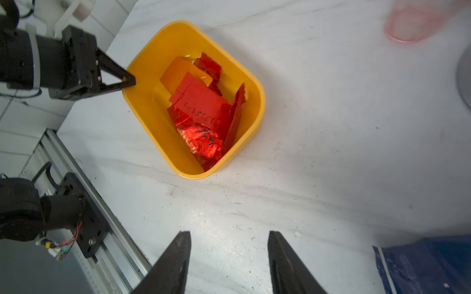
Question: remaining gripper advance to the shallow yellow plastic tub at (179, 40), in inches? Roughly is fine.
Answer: 12

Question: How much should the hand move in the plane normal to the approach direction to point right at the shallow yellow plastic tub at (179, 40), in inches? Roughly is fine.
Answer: left: 4, then up: 5

